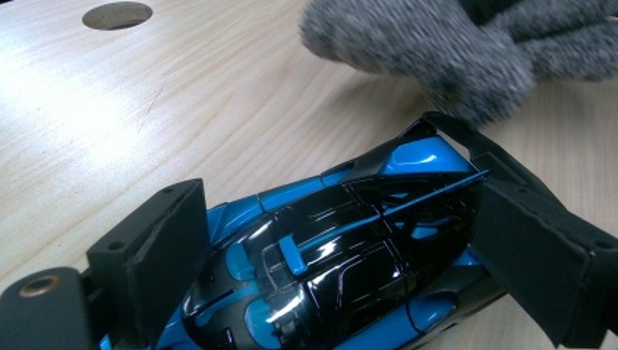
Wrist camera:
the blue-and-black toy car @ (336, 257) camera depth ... 8.7 cm
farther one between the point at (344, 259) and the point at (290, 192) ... the point at (290, 192)
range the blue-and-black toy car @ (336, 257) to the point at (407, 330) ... 2.7 cm
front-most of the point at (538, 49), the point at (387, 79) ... the point at (538, 49)
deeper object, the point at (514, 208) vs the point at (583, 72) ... the point at (583, 72)
